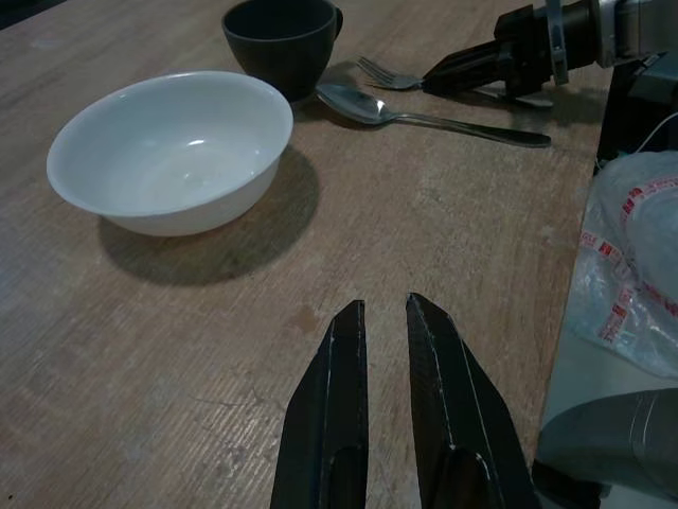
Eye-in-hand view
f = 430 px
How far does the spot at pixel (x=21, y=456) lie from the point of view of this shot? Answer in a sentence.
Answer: I'd estimate 19.5cm.
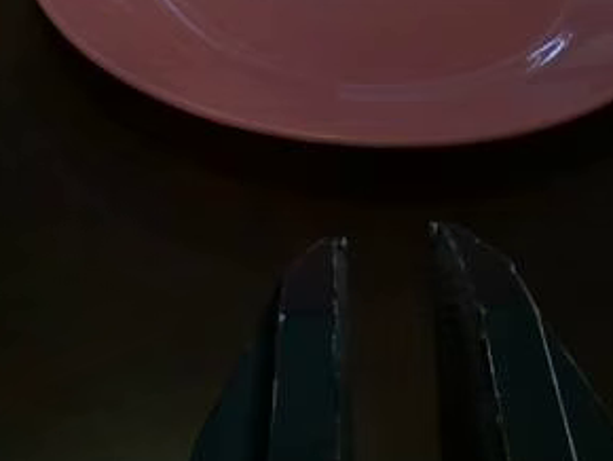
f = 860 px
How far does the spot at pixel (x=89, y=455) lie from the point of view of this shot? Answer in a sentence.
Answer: I'd estimate 17.1cm.
